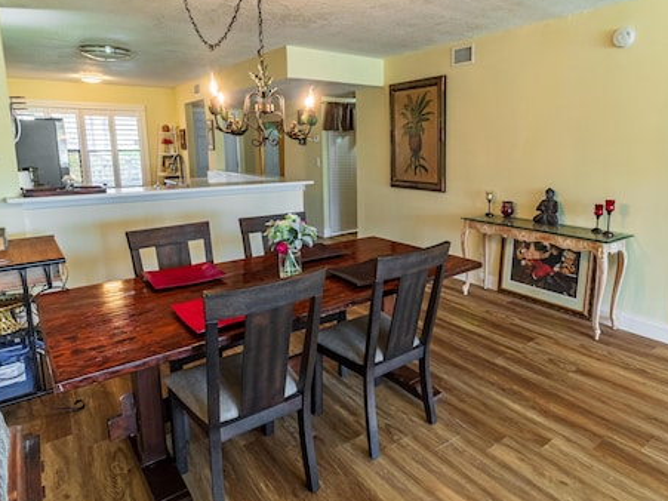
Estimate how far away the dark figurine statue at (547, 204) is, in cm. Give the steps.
Edges: (548, 187), (548, 225)
True span ≈ 30.6 cm
Span in pixels = 225 - 187 = 38 px
Focal length ≈ 460 px
Distance from the camera = focal length · true span / span in pixels = 460 · 30.6 / 38 = 370.4 cm
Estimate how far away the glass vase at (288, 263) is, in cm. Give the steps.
Edges: (290, 249), (290, 277)
True span ≈ 14.2 cm
Span in pixels = 277 - 249 = 28 px
Distance from the camera = focal length · true span / span in pixels = 460 · 14.2 / 28 = 233.3 cm
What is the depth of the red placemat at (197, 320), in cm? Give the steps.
Edges: (171, 307), (244, 318)
True span ≈ 29.2 cm
Span in pixels = √((244 - 171)² + (318 - 307)²) = 74 px
Distance from the camera = focal length · true span / span in pixels = 460 · 29.2 / 74 = 181.5 cm
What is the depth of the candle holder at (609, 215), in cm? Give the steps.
Edges: (610, 199), (608, 238)
True span ≈ 28.5 cm
Span in pixels = √((610 - 608)² + (238 - 199)²) = 39 px
Distance from the camera = focal length · true span / span in pixels = 460 · 28.5 / 39 = 336.2 cm
